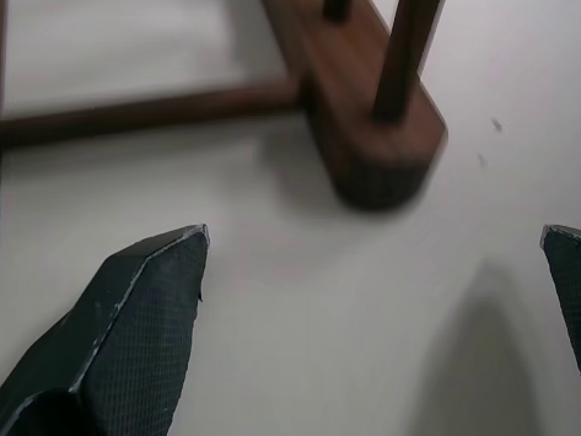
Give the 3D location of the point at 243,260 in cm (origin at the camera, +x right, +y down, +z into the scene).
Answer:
(-1.0, 1.0, 11.1)

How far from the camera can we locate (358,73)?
121 millimetres

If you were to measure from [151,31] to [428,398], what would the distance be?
13.7cm

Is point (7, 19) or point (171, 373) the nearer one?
point (171, 373)

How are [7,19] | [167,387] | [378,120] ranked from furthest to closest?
[7,19] > [378,120] > [167,387]

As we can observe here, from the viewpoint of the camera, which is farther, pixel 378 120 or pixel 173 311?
pixel 378 120

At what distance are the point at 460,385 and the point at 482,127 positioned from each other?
0.255 feet

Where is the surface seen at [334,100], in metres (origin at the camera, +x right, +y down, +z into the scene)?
(0.011, -0.028, 0.114)

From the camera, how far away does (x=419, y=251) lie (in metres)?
0.115

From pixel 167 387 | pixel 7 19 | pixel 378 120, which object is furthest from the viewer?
pixel 7 19

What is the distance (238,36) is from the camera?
0.531ft

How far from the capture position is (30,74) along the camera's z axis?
14.4cm

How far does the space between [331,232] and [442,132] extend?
36 millimetres

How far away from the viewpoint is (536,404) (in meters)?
0.095

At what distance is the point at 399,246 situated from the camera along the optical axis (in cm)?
11.6

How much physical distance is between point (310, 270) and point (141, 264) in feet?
0.148

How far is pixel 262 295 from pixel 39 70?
3.87 inches

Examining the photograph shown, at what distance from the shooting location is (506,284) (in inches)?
4.35

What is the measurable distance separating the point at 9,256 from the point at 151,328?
0.179 ft

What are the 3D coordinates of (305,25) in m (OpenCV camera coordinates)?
(0.004, -0.054, 0.132)

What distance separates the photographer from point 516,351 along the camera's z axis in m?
0.101

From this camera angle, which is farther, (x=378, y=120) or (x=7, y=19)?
(x=7, y=19)

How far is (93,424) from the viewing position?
0.196 feet
